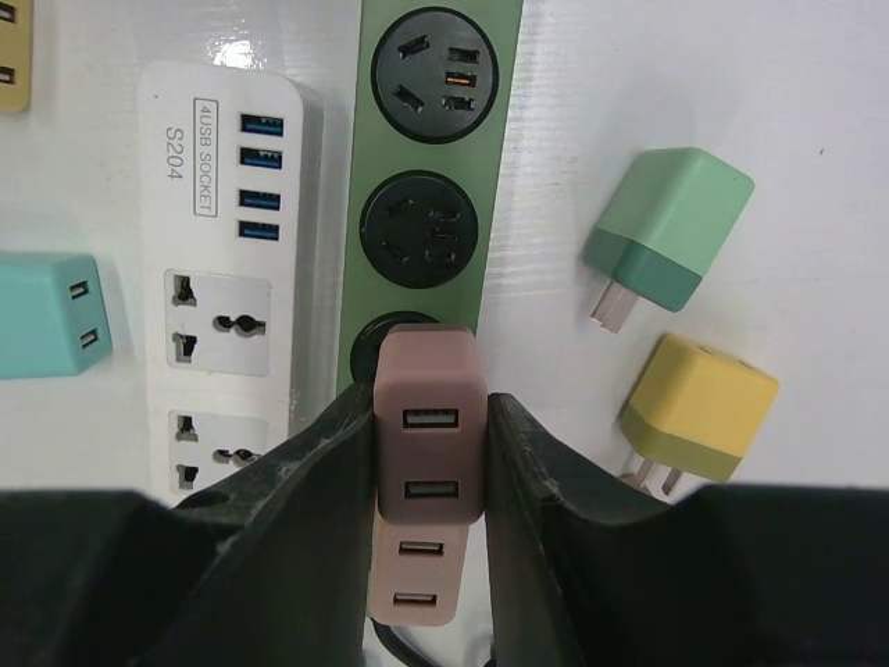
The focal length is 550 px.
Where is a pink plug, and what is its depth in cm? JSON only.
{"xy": [429, 466], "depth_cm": 12.6}
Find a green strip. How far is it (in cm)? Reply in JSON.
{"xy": [435, 153], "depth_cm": 16.3}
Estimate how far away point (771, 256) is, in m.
0.20
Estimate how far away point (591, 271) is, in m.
0.20
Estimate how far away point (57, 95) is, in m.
0.18
